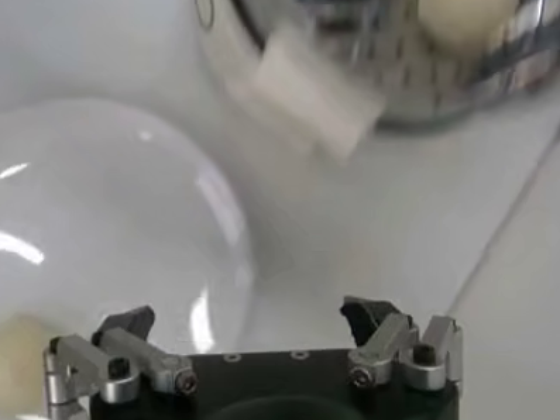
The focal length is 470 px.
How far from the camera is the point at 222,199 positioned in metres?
0.46

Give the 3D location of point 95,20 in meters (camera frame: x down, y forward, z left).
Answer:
(-0.183, 0.427, 0.178)

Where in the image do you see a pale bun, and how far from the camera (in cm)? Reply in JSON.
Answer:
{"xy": [7, 358], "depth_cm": 39.2}

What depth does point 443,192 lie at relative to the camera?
1.883 feet

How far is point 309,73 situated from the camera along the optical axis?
292mm

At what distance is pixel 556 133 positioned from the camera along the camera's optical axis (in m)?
0.62

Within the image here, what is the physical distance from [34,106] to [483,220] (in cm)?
51.5

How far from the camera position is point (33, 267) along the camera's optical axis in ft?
1.34

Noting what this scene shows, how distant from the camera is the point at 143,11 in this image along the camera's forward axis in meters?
0.44

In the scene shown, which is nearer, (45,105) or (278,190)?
(45,105)

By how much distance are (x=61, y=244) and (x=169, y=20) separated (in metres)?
0.25

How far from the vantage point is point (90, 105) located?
1.329 feet

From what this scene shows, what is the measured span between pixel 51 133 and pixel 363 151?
0.33 metres

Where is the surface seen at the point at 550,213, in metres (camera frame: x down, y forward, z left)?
(0.004, 0.594, -0.321)

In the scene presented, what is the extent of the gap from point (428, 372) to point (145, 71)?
1.288 ft

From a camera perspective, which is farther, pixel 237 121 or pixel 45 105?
pixel 237 121

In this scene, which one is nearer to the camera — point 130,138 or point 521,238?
point 130,138

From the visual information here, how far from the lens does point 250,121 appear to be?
19.23 inches
